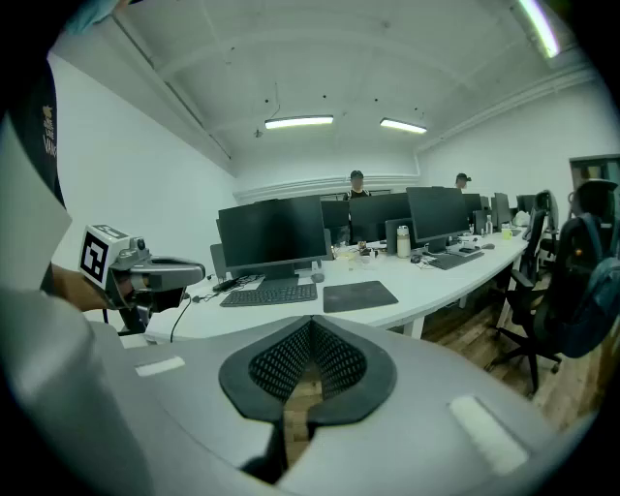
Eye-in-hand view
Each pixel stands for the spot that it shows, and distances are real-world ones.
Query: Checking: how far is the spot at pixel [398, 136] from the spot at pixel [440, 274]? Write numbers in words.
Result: four hundred eighty-two centimetres
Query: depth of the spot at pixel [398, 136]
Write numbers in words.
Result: three hundred thirty-four centimetres
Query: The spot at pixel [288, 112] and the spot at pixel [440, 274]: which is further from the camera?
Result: the spot at pixel [288, 112]
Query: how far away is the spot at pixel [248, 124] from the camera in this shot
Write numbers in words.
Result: two hundred thirty-eight centimetres
